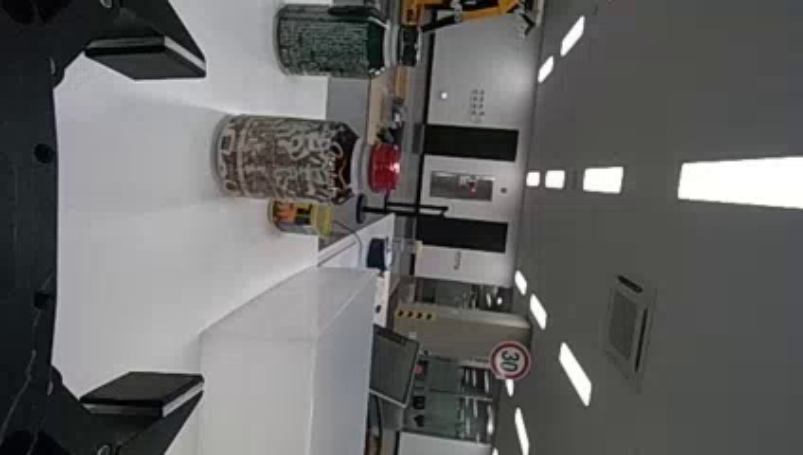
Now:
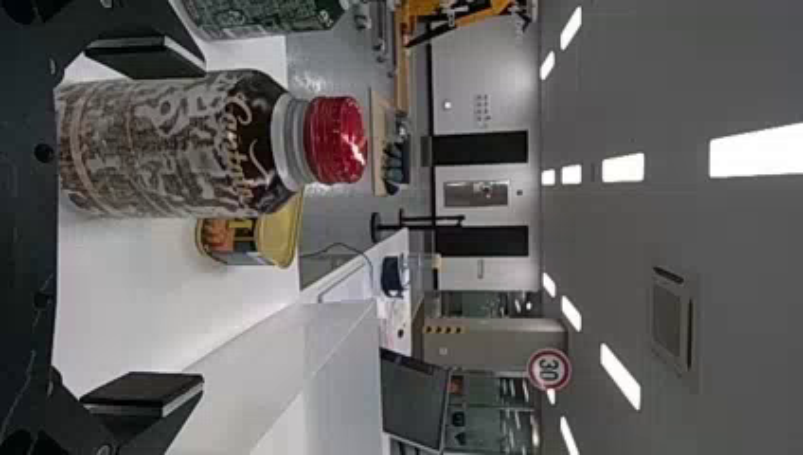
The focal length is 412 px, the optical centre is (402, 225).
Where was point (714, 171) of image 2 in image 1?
[683, 193]
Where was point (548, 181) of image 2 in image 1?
[532, 182]
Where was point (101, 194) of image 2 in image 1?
[247, 184]
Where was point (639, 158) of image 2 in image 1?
[618, 171]
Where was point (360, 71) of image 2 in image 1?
hidden
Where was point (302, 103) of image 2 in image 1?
[368, 146]
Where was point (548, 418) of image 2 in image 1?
[504, 408]
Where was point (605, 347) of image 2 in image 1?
[564, 346]
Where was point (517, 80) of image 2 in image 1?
[515, 80]
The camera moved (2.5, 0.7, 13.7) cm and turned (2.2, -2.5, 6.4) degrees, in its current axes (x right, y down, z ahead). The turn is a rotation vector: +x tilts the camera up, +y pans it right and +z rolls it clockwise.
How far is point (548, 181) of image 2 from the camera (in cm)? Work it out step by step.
In image 1: (532, 182)
Lens distortion: small
With the camera's turn undone = (532, 182) rotated by (-2.2, 2.5, -6.4) degrees = (547, 182)
Shift in x = 547 − 548 = -1 px, too small to triangulate
Depth by eye ≈ 937.1 cm
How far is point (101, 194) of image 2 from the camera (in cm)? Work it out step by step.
In image 1: (247, 184)
Lens distortion: small
With the camera's turn undone = (247, 184) rotated by (-2.2, 2.5, -6.4) degrees = (265, 217)
Shift in x = 265 − 101 = 164 px
Pixels from centre = 265 − 402 = -137 px
Depth = (focal length × move right − pixels from centre × move ahead) / shift = (412 × 2.5 − (-137) × 13.7) / 164 = (1030 − (-1876.9)) / 164 = 2906.9 / 164 = 17.7 cm
